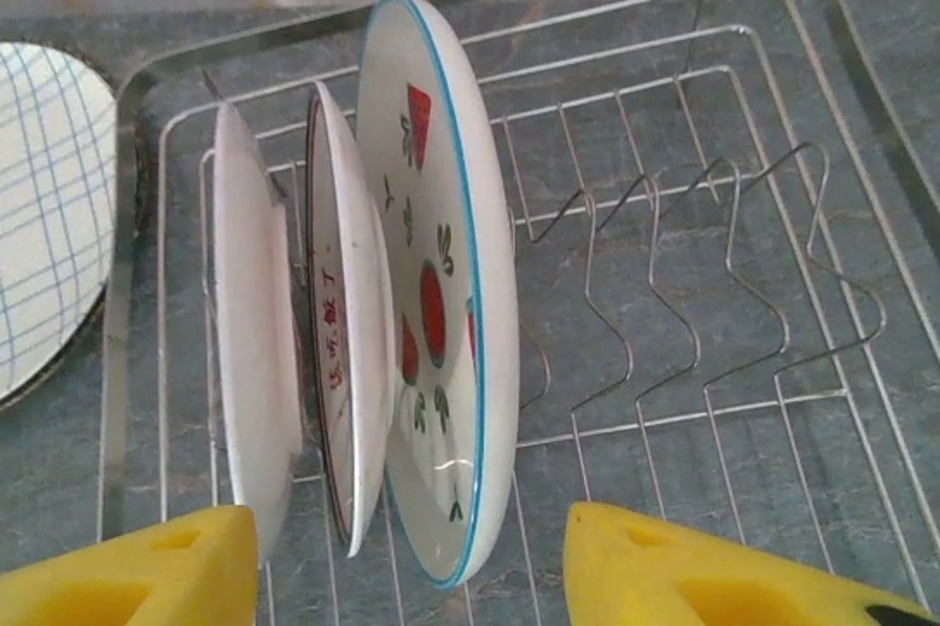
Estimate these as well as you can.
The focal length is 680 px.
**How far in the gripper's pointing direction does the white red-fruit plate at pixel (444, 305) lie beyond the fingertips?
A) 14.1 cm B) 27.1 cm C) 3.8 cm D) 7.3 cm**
A)

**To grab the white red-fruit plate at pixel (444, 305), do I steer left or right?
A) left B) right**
B)

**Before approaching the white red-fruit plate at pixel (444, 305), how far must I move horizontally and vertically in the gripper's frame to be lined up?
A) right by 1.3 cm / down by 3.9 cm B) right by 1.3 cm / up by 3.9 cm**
A)

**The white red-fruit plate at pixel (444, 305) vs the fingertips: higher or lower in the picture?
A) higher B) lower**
A)

